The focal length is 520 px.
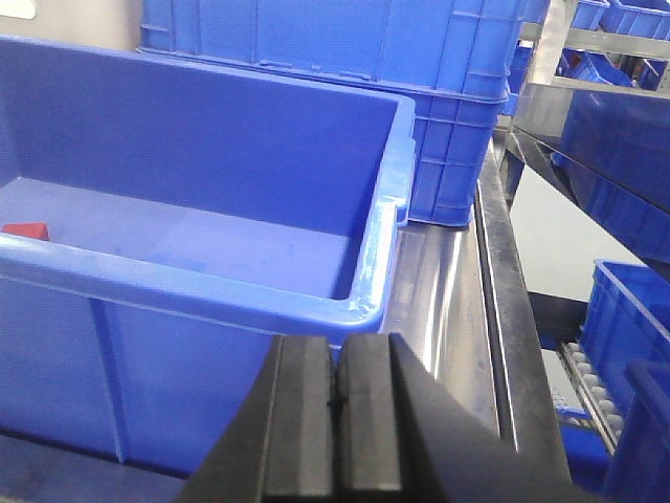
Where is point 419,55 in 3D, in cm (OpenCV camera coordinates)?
(8.9, -19.9, 56.9)

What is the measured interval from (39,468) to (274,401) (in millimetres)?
298

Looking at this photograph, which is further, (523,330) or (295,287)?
(295,287)

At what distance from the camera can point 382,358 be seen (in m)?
0.10

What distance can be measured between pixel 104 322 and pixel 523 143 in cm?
64.6

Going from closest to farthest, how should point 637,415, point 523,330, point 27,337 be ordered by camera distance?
1. point 27,337
2. point 523,330
3. point 637,415

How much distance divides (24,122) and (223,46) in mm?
244

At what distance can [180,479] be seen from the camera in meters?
0.31

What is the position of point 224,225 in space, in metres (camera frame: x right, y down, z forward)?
(-0.128, -0.014, 0.593)

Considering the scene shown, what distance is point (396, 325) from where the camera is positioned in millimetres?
486

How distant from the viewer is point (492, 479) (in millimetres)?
66

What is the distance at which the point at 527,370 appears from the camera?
0.43m

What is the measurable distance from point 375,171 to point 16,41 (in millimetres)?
405

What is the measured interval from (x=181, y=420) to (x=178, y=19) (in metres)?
0.46

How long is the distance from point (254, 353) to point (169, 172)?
397 mm

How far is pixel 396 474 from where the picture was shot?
7.9cm

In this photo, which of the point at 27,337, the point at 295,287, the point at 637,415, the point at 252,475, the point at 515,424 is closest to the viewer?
the point at 252,475

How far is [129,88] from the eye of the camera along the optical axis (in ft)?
1.83

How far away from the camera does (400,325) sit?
1.596ft

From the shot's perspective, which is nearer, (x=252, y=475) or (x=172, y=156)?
(x=252, y=475)

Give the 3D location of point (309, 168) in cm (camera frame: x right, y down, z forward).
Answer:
(-3.0, -7.6, 56.9)

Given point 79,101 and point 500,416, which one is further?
point 79,101

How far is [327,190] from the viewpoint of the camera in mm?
578
